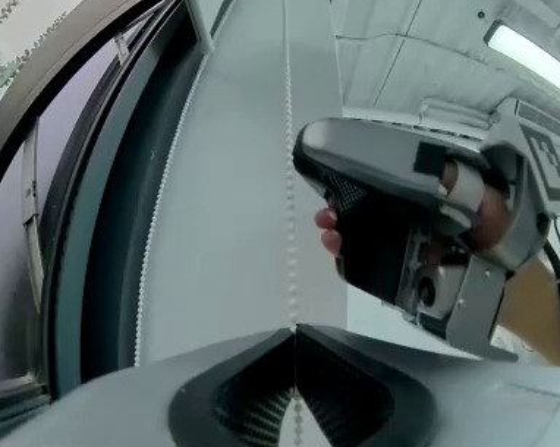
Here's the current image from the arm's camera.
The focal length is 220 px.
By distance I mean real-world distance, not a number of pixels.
Query: Tell me the distance between pixel 242,178 and pixel 304,41. Tell me briefly.
Result: Pixel 242,178 and pixel 304,41 sit about 286 mm from each other.
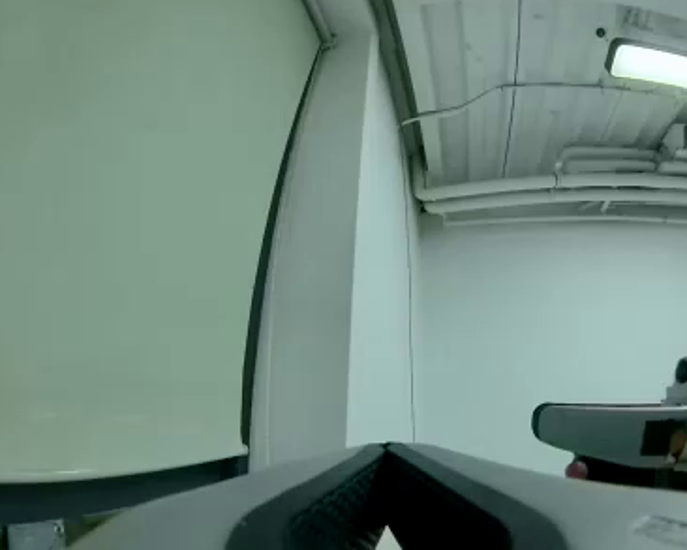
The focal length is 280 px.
Query: Tell me the distance between pixel 331,348 and pixel 517,290. Tell me briefly.
Result: Pixel 331,348 and pixel 517,290 sit about 1740 mm from each other.
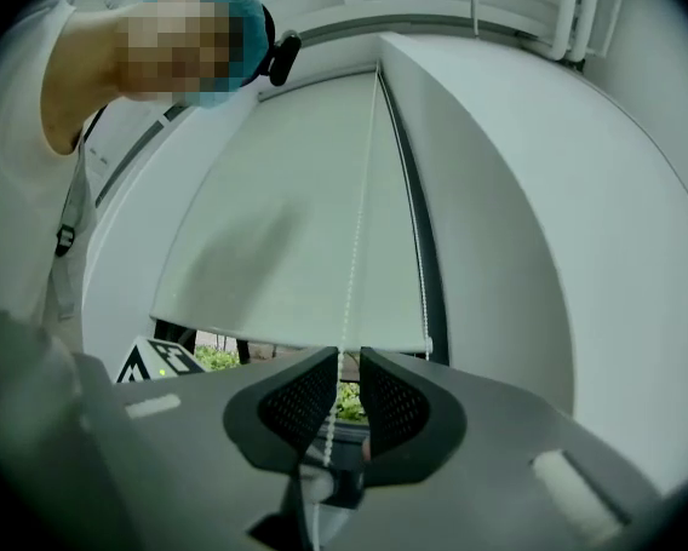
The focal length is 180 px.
Query: Tell me the distance between pixel 443,309 and pixel 453,354. Tell me briefly.
Result: Pixel 443,309 and pixel 453,354 sit about 72 mm from each other.
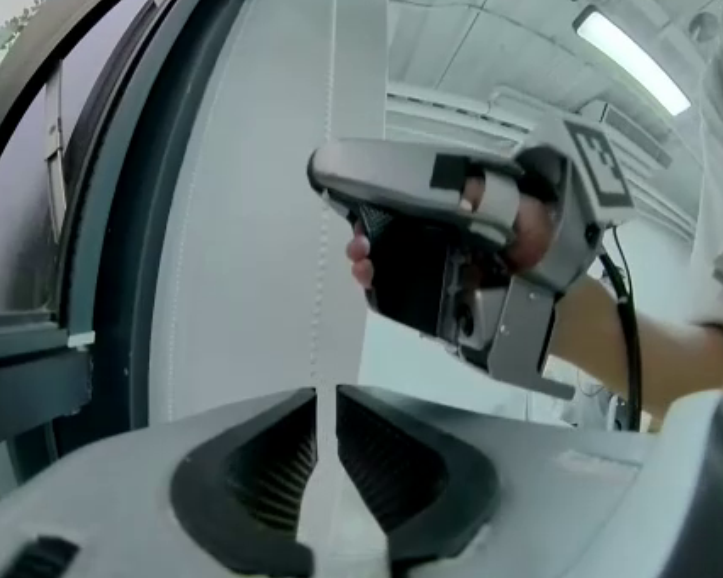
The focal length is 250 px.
Query: Tell me the distance between pixel 330,229 and pixel 352,168. Tell me briefly.
Result: Pixel 330,229 and pixel 352,168 sit about 140 mm from each other.
